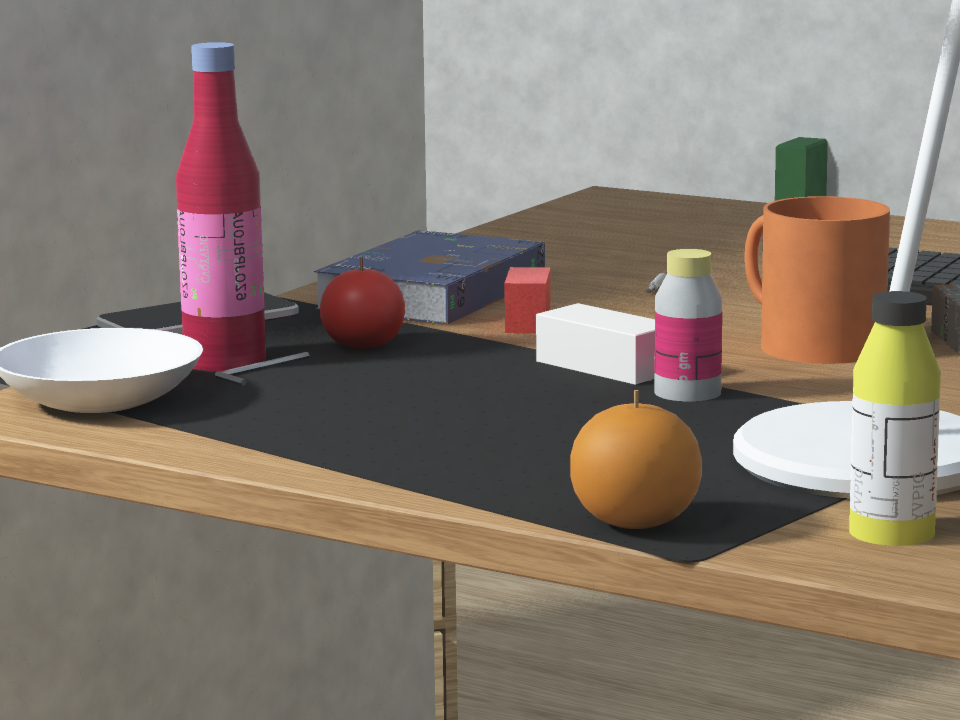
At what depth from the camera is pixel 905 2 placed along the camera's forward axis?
3902 mm

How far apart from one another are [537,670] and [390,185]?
1306 millimetres

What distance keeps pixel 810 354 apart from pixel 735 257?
35.8cm

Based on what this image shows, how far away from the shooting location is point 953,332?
1.817 meters

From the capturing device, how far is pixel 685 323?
5.500 ft

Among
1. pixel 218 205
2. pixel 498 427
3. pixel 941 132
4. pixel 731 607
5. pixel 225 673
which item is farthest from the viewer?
pixel 225 673

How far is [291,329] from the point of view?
6.236 ft

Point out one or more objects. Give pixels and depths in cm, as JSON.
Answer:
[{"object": "box", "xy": [597, 342], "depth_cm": 174.9}, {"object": "hex key", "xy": [257, 366], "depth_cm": 178.3}]

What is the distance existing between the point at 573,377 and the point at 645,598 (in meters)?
0.378

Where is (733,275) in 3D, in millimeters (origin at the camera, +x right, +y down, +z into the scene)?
(212, -71, 2068)

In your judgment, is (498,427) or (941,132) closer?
(941,132)

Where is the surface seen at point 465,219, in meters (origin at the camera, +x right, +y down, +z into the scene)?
(-0.025, -0.247, 4.347)

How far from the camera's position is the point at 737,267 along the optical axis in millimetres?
2098

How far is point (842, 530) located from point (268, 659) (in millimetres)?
1113

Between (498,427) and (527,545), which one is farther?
(498,427)

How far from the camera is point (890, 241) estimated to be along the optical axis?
7.191ft

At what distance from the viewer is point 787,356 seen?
5.897 ft

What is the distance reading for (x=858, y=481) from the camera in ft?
4.604
